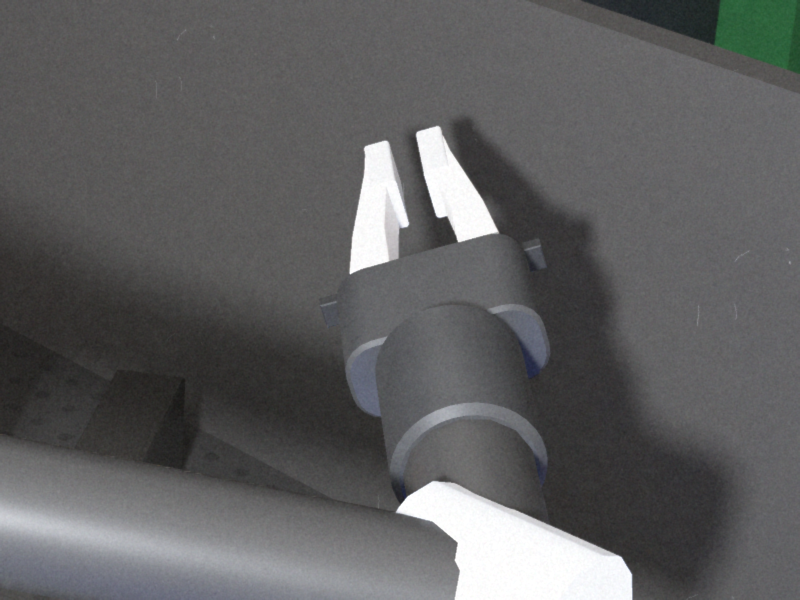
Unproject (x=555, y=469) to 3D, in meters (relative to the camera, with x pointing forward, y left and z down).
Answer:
(1.094, -0.072, 0.078)

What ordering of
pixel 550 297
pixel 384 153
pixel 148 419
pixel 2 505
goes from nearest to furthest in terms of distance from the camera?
pixel 2 505, pixel 384 153, pixel 550 297, pixel 148 419

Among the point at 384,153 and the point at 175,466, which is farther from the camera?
the point at 175,466

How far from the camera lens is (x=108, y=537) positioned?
690mm

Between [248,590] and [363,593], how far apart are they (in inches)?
1.35

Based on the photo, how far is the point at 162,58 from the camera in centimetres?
119.7

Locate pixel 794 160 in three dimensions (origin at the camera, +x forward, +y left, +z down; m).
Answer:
(0.957, -0.159, -0.056)

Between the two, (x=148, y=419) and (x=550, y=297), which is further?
(x=148, y=419)

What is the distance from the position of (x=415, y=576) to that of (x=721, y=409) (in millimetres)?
339

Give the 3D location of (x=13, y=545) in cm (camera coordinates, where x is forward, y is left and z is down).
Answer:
(68.6, 11.2, 7.1)

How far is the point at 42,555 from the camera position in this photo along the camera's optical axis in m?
0.688

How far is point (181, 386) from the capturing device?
118.5cm

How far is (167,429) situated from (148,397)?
20 mm

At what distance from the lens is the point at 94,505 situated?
0.691m

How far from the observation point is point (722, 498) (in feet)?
3.386

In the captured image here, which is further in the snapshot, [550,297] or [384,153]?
[550,297]

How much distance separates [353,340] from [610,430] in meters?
0.242

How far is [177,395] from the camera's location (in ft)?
3.860

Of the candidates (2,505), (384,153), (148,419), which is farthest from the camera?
(148,419)

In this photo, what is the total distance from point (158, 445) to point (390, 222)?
0.822 ft

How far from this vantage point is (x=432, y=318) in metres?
0.831

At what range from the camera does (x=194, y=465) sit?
4.019ft

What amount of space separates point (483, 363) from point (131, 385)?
407mm
